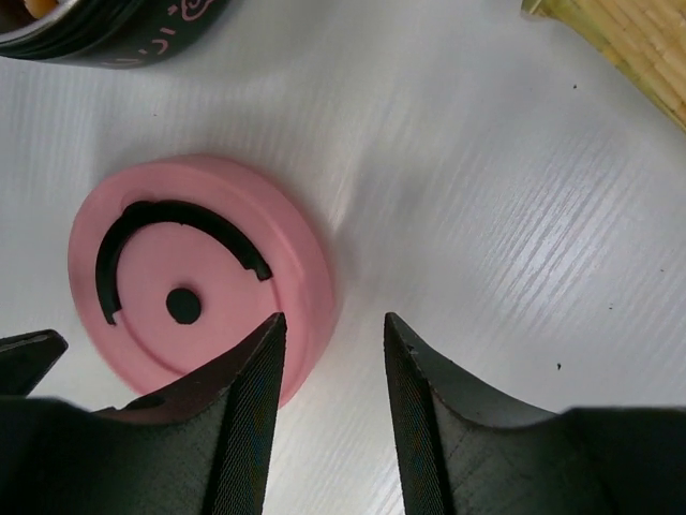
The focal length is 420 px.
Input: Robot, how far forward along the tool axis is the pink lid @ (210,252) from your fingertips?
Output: 3.2 centimeters
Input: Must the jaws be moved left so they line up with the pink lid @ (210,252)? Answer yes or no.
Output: yes
